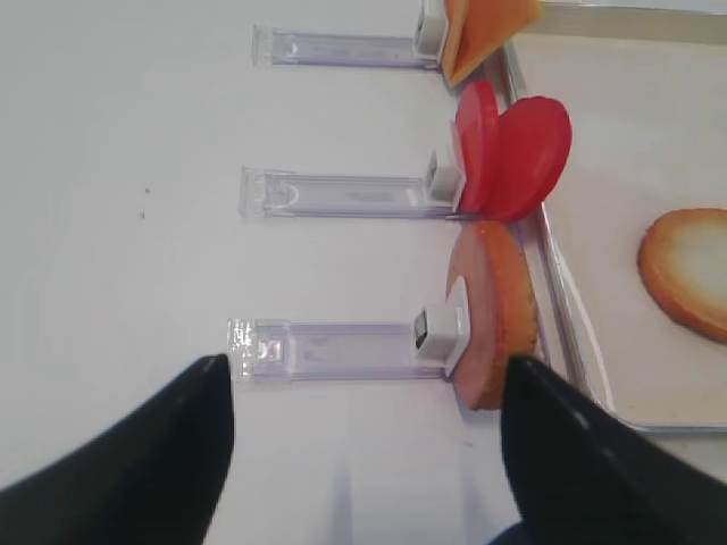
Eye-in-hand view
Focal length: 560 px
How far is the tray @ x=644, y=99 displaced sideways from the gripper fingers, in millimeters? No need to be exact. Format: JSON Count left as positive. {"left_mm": -233}
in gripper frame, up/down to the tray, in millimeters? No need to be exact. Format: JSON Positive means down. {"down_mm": -15}
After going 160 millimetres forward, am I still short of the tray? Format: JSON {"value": true}
